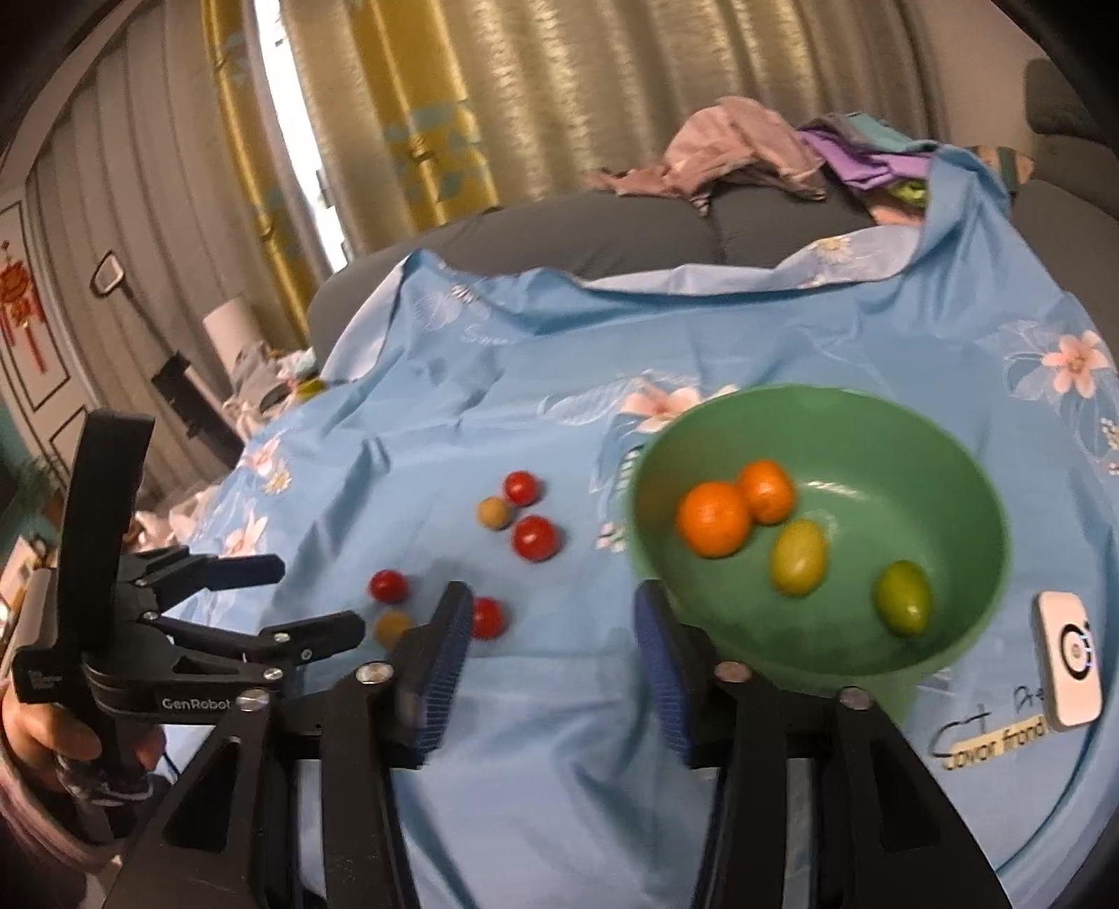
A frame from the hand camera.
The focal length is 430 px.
Q: Quick check: is the red tomato at 533,535 less than 0.012 metres wide? (Y/N)
A: N
Q: For the green bowl at 887,484 to end up at the red tomato at 533,535, does it shift right or left?
A: left
Q: Across the image, toward the yellow-green fruit at 798,560, which way does the red tomato at 533,535 need to go? Left or right?
A: right
